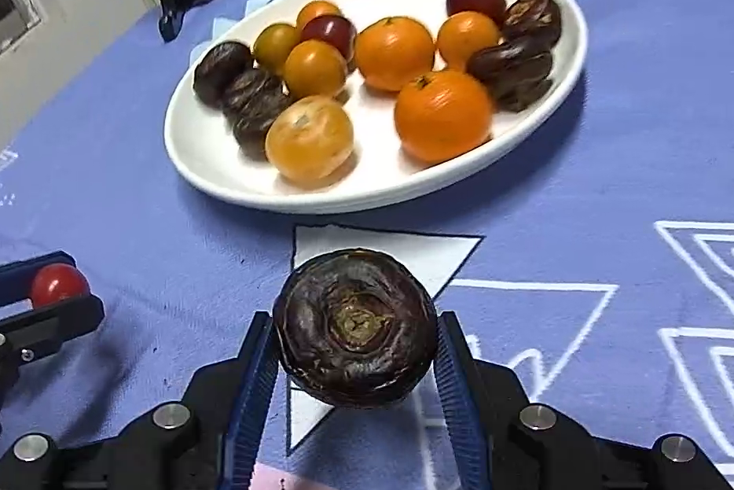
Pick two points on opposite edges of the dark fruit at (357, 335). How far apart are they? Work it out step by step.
Physical size: about 4.1 cm
Opposite edges: (342, 250), (371, 406)
Size in the image = sqrt((371 - 342)^2 + (406 - 250)^2) = 159 px
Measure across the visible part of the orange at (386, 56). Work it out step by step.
Physical size: about 4.4 cm
Opposite edges: (361, 73), (427, 29)
Size in the image = sqrt((427 - 361)^2 + (73 - 29)^2) = 79 px
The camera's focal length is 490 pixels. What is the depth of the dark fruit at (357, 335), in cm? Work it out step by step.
Depth = focal length * physical size / size in the image = 490 * 4.1 / 159 = 12.6 cm
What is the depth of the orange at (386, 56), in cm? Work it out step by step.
Depth = focal length * physical size / size in the image = 490 * 4.4 / 79 = 27.3 cm
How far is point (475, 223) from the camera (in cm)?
20.7
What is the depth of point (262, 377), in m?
0.102
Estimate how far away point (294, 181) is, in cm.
23.6
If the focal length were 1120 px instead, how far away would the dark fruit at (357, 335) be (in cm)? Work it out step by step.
Depth = focal length * physical size / size in the image = 1120 * 4.1 / 159 = 28.9 cm
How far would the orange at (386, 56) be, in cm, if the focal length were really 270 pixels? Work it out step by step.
Depth = focal length * physical size / size in the image = 270 * 4.4 / 79 = 15.0 cm
